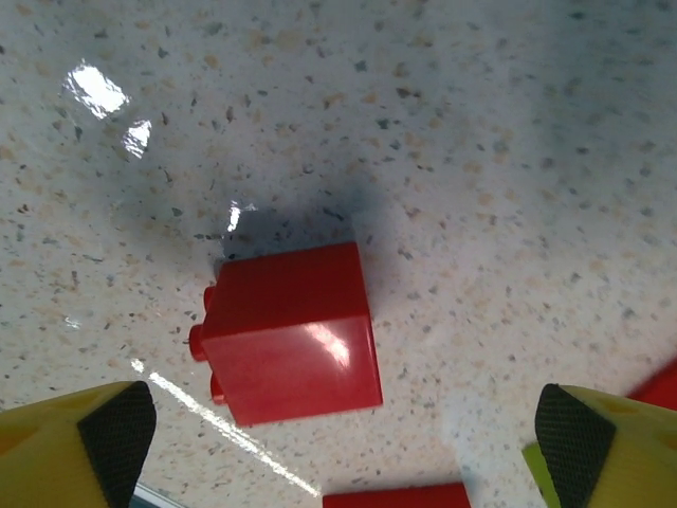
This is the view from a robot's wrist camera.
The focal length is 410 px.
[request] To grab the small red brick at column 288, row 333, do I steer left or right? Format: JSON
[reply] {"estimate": "left"}
